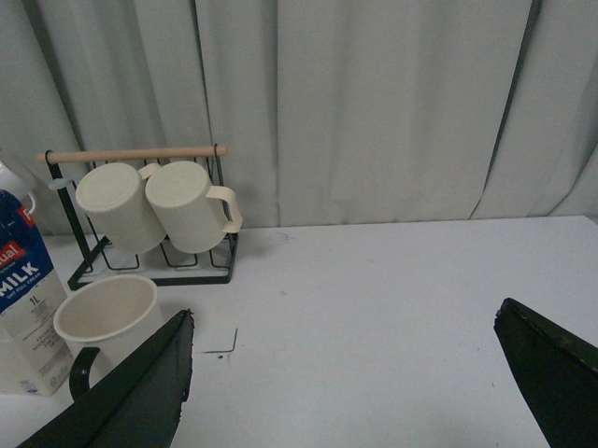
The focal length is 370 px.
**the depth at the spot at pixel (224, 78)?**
The depth is 486 mm.

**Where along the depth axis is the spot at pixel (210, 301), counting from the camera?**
Somewhere near 494 mm.

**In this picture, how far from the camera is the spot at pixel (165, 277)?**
Roughly 538 mm from the viewpoint.

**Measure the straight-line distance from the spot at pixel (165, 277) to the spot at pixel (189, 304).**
About 73 mm apart.

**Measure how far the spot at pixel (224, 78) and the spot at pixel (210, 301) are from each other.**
Somewhere around 295 mm.

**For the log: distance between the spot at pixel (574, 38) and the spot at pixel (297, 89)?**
Estimated: 355 mm.

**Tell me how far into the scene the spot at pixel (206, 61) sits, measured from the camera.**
I'd estimate 470 mm.

